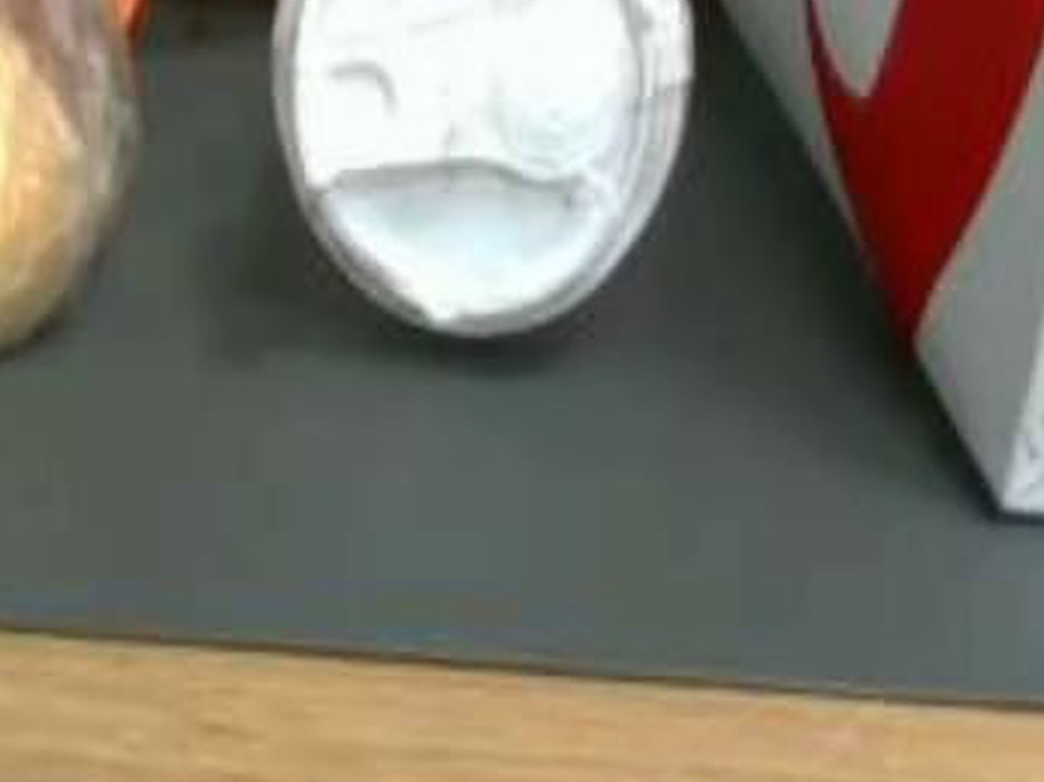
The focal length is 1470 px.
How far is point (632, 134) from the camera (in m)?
0.302
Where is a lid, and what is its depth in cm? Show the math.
Location: (484, 16)
Edges: (276, 57), (689, 57)
Size in the image = 689 - 276 = 413 px
Actual size ≈ 8.5 cm
Depth = focal length × actual size / size in the image = 1470 × 8.5 / 413 = 30.3 cm
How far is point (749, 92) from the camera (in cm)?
44.4
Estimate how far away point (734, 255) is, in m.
0.366
